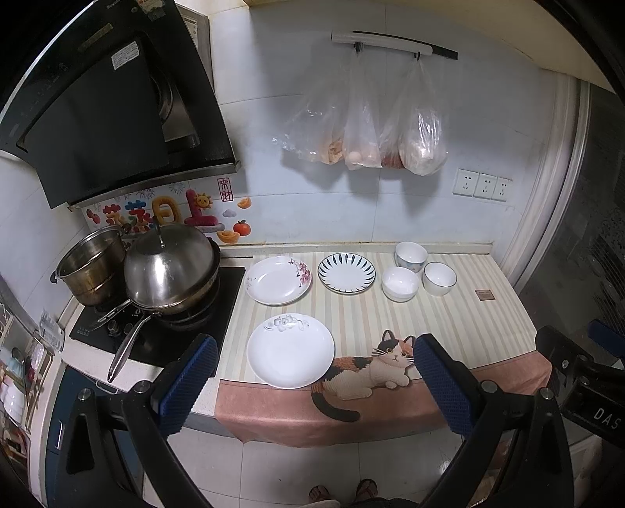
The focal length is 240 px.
[request] Work out how far pixel (x=231, y=317) is from the camera's viewpoint. Use centimeters. Round it. Leave out the unit.
[reply] 63
[request] Distance of pixel (x=461, y=279) from the lens? Use centimeters. Round it. Leave out the unit.
[reply] 74
[request] distance from camera to pixel (x=150, y=117)? Use centimeters. Round it. Leave out the unit.
[reply] 30
[request] What's the distance to pixel (x=177, y=416) from the camera position? Use centimeters. Round it. Leave out the unit.
[reply] 7
[request] Pixel (x=237, y=93) — depth? Use centimeters. Round it. Leave out the unit.
[reply] 48
[request] Give me the depth of pixel (x=199, y=259). Use centimeters. Round it. Leave out the unit.
[reply] 55
